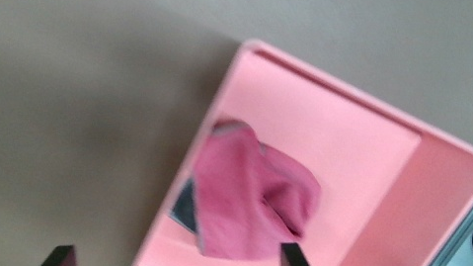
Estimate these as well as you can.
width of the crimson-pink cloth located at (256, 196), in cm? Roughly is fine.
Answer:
roughly 14 centimeters
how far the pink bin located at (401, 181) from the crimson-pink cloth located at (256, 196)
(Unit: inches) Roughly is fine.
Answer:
That's roughly 7 inches.
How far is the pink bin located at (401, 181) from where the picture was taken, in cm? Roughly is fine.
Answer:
Maybe 42 centimeters.
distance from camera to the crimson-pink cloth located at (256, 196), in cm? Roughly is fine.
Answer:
Estimated at 38 centimeters.
